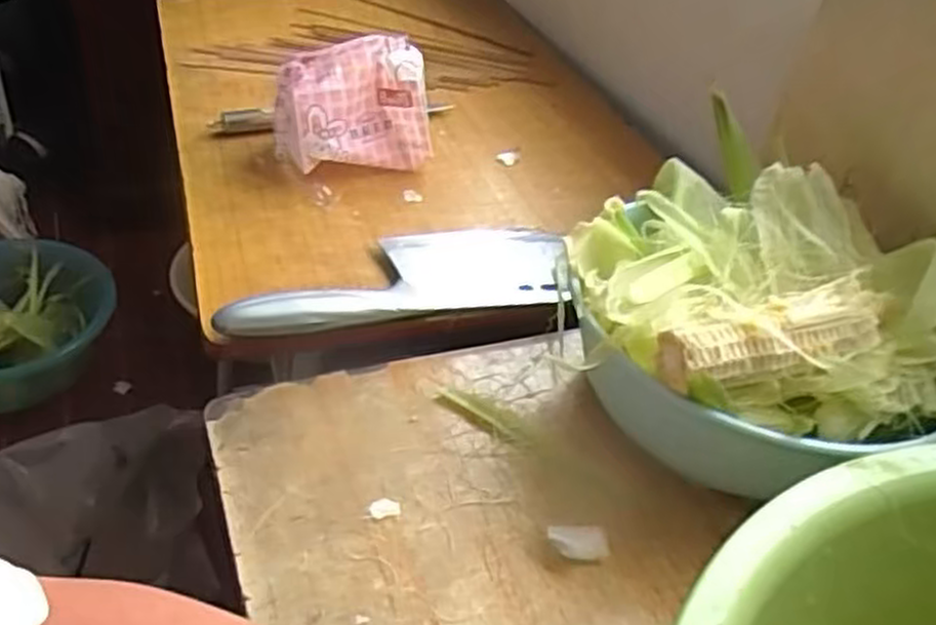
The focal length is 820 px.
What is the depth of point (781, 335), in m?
0.345
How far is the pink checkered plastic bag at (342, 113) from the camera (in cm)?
54.5
